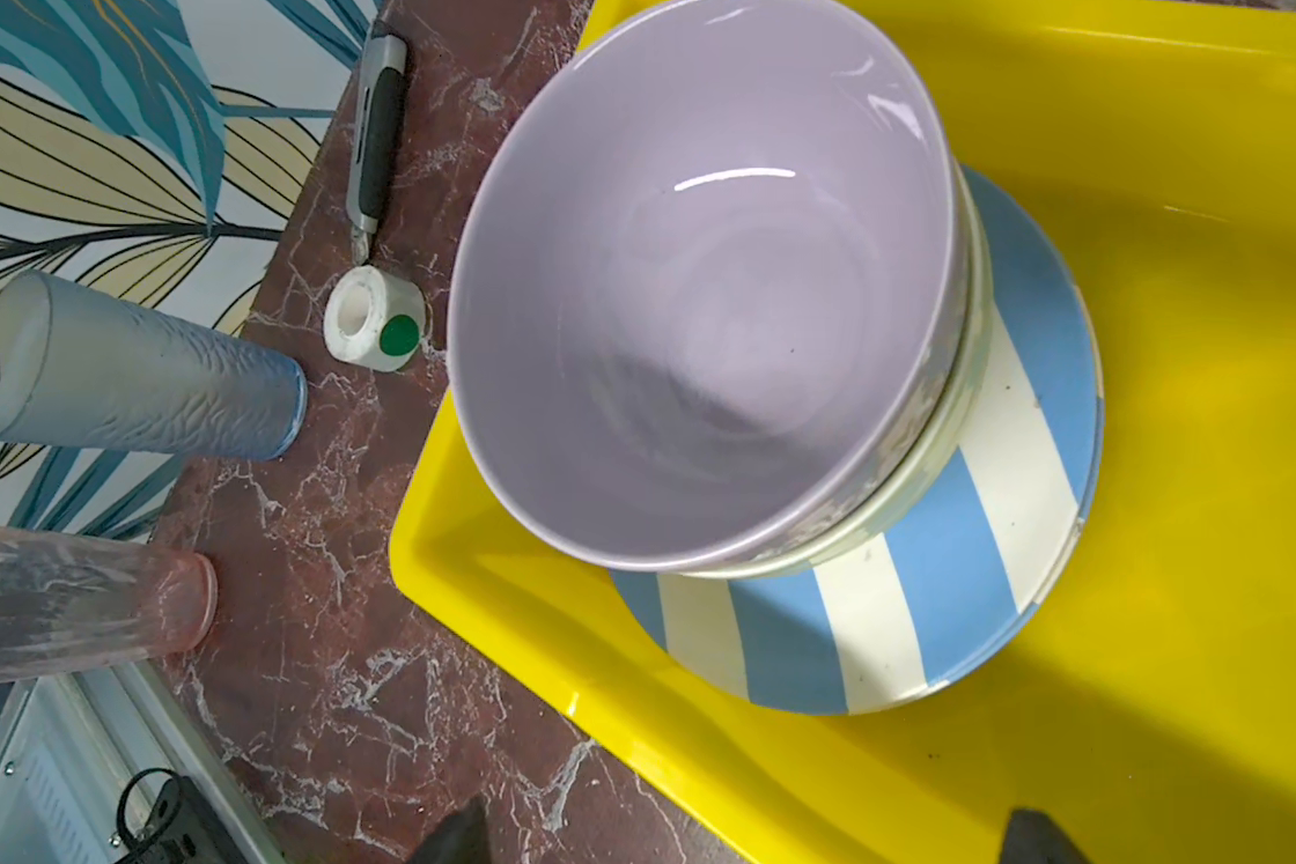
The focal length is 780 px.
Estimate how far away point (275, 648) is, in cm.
47.2
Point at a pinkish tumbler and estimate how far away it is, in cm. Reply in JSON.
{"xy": [31, 606], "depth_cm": 41.8}
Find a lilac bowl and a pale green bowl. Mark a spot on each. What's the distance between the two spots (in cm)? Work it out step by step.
Lilac bowl: at (702, 277), depth: about 27.2 cm
Pale green bowl: at (951, 433), depth: about 21.4 cm
Difference across the image: about 8.6 cm
Depth difference = 27.2 - 21.4 = 5.8 cm
Total distance = sqrt(difference across the image^2 + depth difference^2) = sqrt(8.6^2 + 5.8^2) = 10.4 cm
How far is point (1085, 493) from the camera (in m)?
0.243
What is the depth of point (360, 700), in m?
0.432
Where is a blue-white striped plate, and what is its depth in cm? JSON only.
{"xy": [847, 639], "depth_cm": 27.1}
